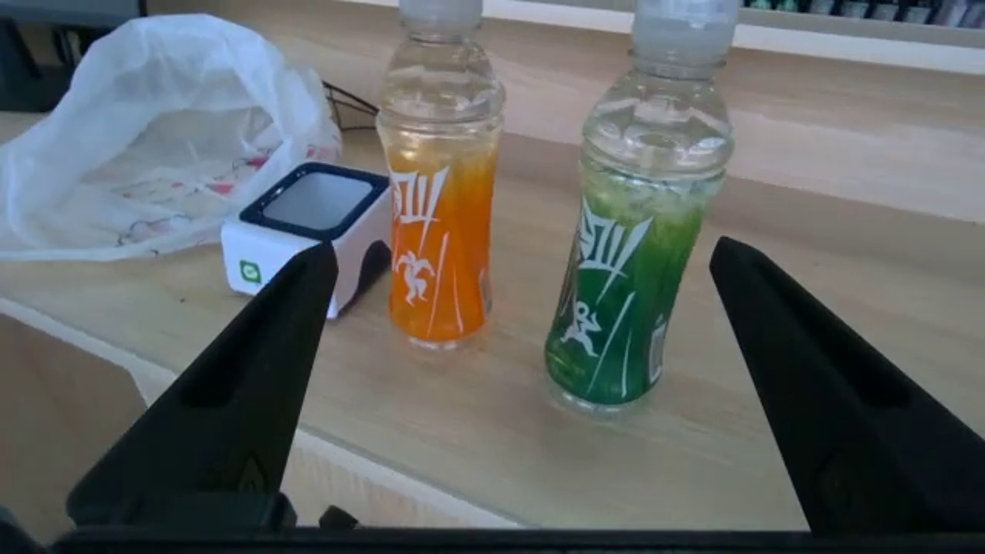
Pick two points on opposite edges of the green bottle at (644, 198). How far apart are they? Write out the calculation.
True span ~ 5.9 cm
Opposite edges: (581, 178), (704, 217)
Apparent span = sqrt((704 - 581)**2 + (217 - 178)**2) = 129 px
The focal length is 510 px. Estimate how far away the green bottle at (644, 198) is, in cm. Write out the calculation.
Depth = focal length * true span / apparent span = 510 * 5.9 / 129 = 23.3 cm
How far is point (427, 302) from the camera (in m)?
0.307
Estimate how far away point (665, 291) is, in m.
0.254
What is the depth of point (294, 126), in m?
0.527
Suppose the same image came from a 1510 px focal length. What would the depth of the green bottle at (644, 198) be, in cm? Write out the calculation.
Depth = focal length * true span / apparent span = 1510 * 5.9 / 129 = 69.1 cm
